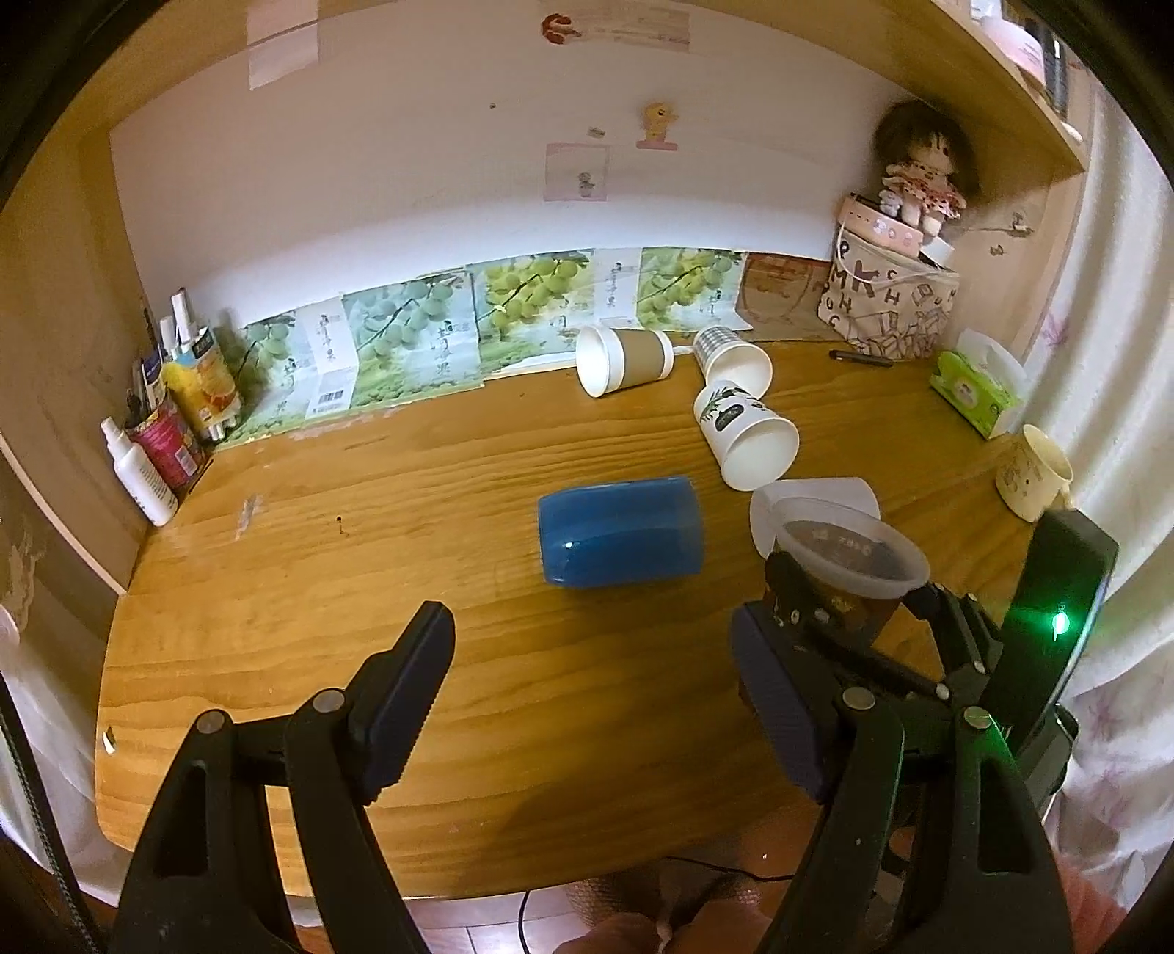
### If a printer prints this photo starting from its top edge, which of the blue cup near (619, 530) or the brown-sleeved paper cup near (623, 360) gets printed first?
the brown-sleeved paper cup

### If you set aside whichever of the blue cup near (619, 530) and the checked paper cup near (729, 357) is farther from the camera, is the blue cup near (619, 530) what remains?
yes

